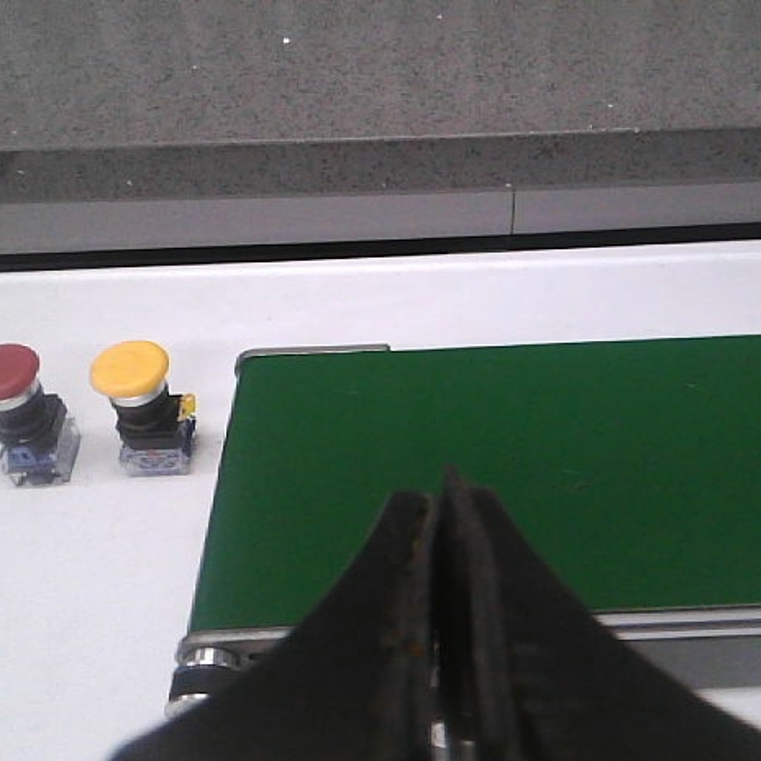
Q: Which edge of the yellow button at (128, 369), right or left as the camera sees it, should a person grab to hold it at the end nearest the gripper?
A: right
Q: Of the gripper's right or left sides in the wrist camera view, which one lacks the red button at (0, 373)?
A: right
Q: From the camera's view, which way, left or right, would the red button at (0, 373) need to slide to meet the gripper?
A: right
